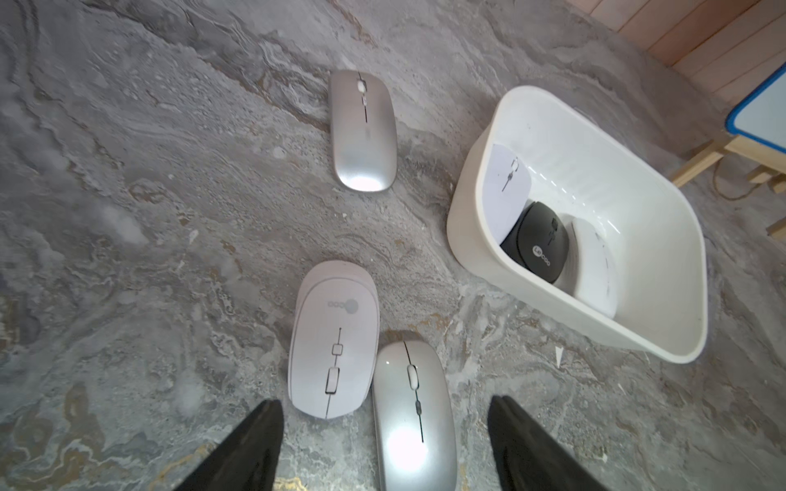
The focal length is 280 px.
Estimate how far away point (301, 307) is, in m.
0.176
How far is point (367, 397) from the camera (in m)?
0.201
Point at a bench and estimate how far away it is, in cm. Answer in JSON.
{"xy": [170, 170], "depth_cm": 19.5}
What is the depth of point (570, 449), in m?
0.244
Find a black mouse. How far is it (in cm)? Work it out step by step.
Pixel: (537, 242)
Edge pixels: (516, 224), (567, 256)
Size in the image = sqrt((567 - 516)**2 + (256 - 224)**2) = 60 px
Real size ~ 5.5 cm
Distance from the camera = focal length * real size / size in the image = 280 * 5.5 / 60 = 25.7 cm
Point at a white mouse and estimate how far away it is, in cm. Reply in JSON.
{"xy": [334, 340], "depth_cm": 17.5}
